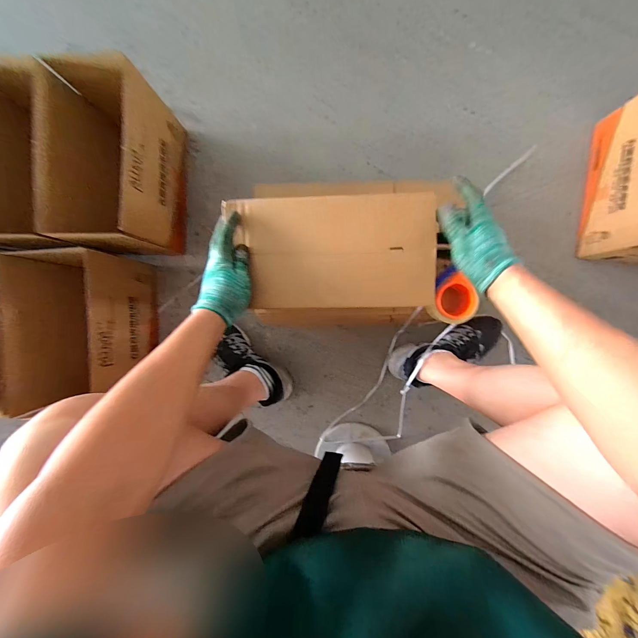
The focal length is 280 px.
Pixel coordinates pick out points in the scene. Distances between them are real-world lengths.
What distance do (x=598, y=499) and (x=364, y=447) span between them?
20.19 inches

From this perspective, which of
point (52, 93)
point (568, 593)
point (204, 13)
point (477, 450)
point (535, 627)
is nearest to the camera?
point (535, 627)

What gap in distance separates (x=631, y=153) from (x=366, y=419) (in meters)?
0.837

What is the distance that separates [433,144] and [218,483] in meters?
0.836

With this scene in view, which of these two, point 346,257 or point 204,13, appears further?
point 204,13

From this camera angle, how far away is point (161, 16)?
0.766m

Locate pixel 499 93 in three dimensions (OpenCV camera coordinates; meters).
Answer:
(0.449, -0.558, 0.678)

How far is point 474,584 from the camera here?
9.47 inches

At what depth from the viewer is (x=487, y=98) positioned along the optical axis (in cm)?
68.6

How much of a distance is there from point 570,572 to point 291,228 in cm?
53.7

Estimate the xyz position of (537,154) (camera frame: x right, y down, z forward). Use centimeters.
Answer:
(53.8, -40.6, 67.3)

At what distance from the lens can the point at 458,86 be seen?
0.695m

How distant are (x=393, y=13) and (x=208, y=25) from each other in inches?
19.80

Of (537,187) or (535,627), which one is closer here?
(535,627)

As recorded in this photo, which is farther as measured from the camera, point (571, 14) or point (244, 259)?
point (571, 14)

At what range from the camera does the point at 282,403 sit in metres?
0.759

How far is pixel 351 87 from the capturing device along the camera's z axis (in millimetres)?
717

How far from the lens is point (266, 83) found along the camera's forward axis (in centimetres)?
74.4

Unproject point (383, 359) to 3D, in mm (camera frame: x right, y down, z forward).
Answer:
(172, 108, 737)

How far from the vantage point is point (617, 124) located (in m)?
0.615

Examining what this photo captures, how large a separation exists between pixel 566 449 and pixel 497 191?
64.4 centimetres

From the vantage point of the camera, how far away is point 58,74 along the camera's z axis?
22.52 inches

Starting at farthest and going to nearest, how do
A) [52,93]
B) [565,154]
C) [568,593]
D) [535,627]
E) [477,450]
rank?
[565,154] → [52,93] → [477,450] → [568,593] → [535,627]
